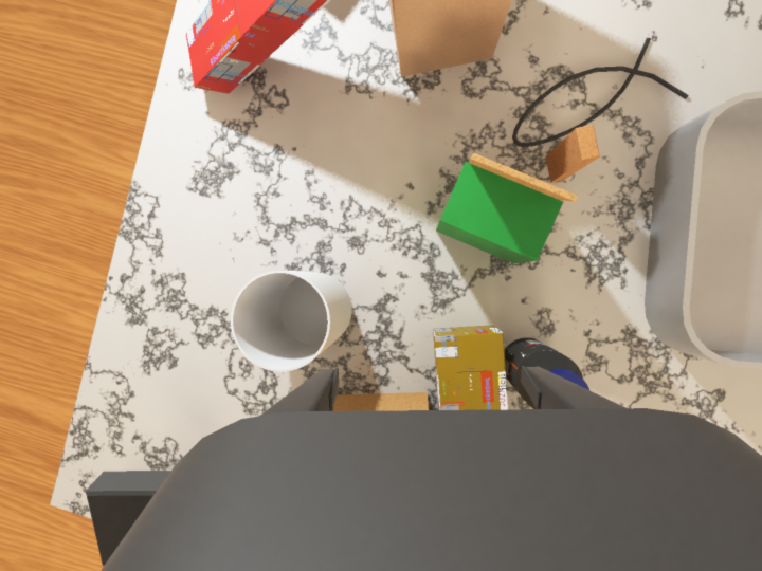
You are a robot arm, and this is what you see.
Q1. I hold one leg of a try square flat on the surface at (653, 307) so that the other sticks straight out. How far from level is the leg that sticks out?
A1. Roughly 0°

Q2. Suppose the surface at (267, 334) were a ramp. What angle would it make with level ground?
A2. Roughly 90°

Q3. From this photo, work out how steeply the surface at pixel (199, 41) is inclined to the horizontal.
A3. Roughly 41°

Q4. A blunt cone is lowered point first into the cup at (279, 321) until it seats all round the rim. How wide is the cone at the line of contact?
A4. Roughly 6.6 cm

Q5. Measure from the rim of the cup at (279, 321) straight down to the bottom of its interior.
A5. Roughly 10.3 cm

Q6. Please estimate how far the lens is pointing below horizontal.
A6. Roughly 85°

